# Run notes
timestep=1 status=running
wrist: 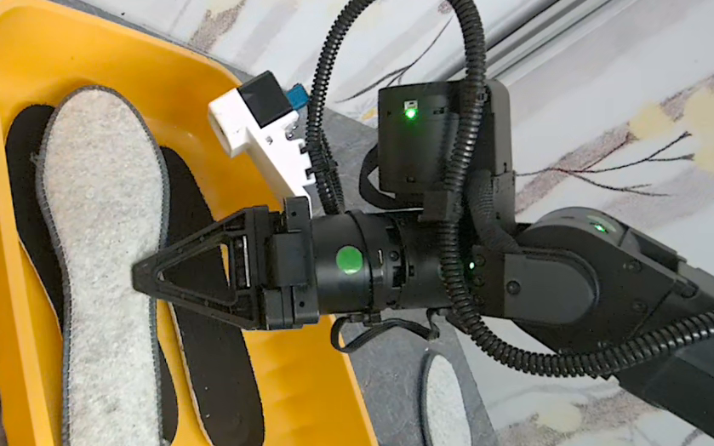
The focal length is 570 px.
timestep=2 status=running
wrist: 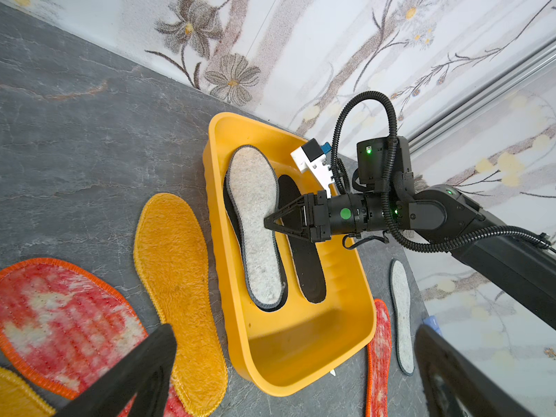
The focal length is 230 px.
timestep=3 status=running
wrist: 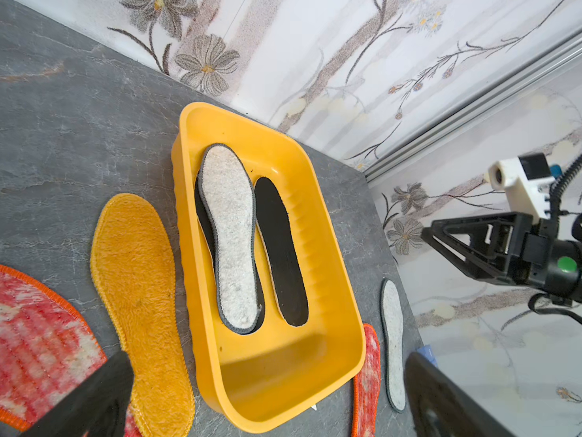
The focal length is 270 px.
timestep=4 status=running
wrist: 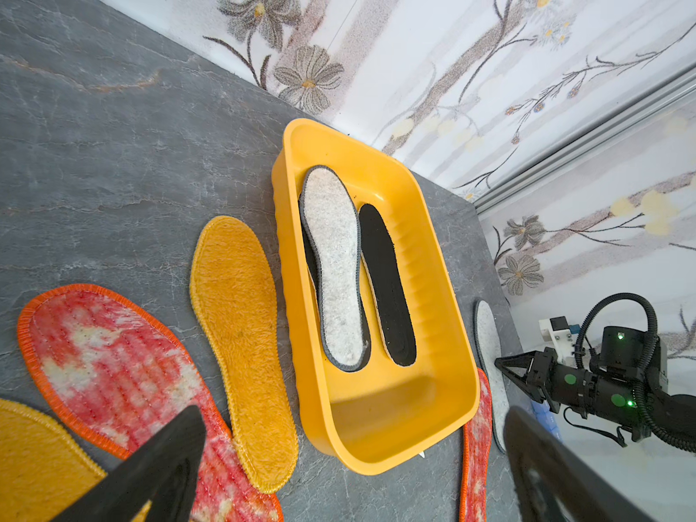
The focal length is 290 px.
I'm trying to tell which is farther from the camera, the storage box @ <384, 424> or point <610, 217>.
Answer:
point <610, 217>
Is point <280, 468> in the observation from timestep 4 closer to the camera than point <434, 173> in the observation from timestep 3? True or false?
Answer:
true
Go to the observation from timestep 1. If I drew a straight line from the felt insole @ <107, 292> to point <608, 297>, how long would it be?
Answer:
24.6 cm
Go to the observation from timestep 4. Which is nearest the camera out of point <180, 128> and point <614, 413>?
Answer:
point <180, 128>
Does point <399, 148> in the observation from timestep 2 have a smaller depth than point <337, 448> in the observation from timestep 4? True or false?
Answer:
false
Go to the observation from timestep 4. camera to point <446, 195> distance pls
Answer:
69.5 cm
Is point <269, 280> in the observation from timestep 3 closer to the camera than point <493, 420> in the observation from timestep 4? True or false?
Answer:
true
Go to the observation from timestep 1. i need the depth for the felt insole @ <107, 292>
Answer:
30.2 cm
